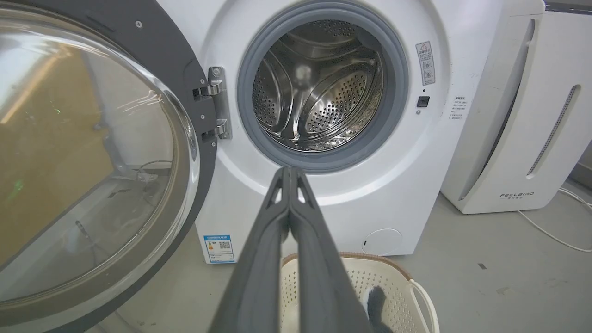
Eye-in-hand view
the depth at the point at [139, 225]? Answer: Approximately 32.9 centimetres.
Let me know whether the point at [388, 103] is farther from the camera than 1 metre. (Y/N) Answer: N
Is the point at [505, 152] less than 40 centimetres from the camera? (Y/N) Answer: N
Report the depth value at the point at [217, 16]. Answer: 36.5 centimetres, roughly.
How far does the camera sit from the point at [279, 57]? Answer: The point at [279, 57] sits about 74.8 centimetres away.
